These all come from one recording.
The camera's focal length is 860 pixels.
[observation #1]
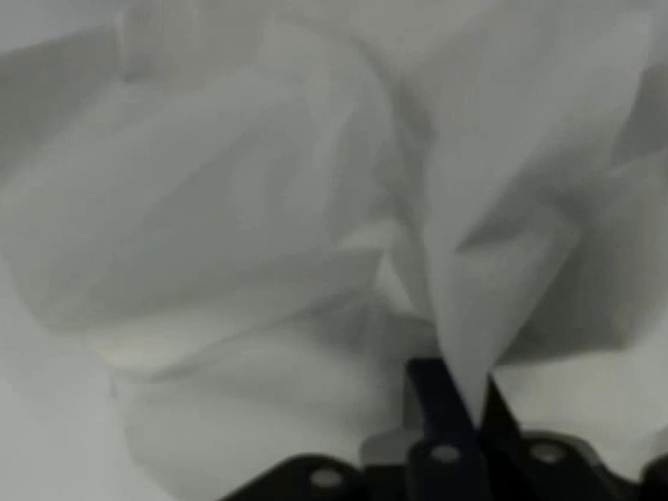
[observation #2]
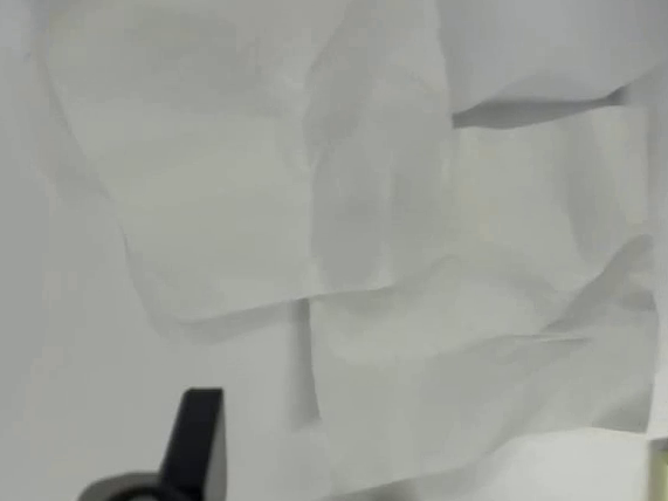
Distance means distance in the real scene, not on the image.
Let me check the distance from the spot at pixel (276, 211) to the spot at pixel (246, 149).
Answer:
23 millimetres
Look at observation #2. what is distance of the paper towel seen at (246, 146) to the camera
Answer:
284 millimetres
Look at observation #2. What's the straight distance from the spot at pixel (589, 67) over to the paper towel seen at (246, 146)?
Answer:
112 millimetres
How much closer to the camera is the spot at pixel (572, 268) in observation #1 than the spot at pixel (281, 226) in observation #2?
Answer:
137 millimetres
